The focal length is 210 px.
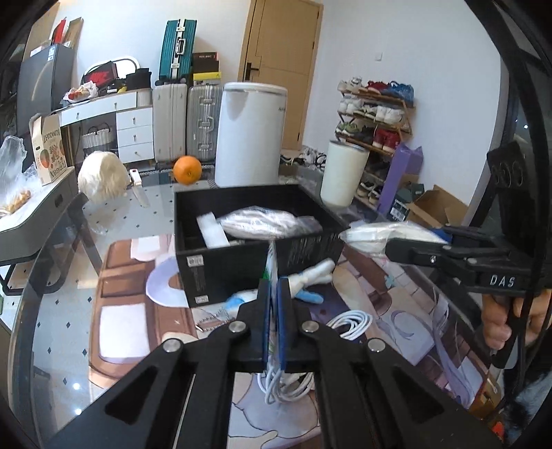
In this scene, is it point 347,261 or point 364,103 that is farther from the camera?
point 364,103

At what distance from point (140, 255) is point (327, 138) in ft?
7.802

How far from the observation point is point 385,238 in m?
0.143

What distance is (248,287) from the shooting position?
8.08 inches

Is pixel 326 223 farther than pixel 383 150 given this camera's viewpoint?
No

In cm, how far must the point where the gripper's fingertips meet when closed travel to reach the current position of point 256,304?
3.6

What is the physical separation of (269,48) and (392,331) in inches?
104.30

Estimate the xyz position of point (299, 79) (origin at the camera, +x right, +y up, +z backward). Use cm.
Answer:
(30.2, 182.4, -211.0)

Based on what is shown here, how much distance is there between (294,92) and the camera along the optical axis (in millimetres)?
2200

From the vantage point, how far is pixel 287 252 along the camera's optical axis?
198 millimetres

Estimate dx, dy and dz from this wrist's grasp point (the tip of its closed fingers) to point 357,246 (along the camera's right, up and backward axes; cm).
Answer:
(6.6, 2.1, -2.9)

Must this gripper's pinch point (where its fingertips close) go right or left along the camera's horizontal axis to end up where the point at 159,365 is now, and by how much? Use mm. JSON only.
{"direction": "left", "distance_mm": 39}

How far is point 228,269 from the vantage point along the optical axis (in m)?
0.180

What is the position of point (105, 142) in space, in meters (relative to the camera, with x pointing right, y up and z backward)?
(-1.503, 0.773, -1.304)

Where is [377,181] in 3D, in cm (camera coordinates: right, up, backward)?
(81.8, 38.1, -152.7)

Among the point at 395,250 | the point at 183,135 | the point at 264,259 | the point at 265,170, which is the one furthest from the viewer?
the point at 183,135

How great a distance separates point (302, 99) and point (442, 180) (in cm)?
191.4

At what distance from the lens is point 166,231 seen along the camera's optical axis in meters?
0.288

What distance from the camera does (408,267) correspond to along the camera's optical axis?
0.951 feet

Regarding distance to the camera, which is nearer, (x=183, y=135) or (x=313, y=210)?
(x=313, y=210)

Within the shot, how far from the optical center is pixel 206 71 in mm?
1426

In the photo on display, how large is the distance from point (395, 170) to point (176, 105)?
5.853ft

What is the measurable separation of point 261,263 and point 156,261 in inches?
5.60

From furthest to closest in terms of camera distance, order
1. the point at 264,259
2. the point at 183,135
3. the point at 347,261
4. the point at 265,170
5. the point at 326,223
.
the point at 183,135, the point at 265,170, the point at 347,261, the point at 326,223, the point at 264,259

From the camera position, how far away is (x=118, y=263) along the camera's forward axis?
216 millimetres

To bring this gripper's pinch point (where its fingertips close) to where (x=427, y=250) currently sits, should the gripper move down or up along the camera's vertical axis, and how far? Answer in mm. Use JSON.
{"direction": "up", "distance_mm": 20}

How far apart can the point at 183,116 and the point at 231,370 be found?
191.0cm
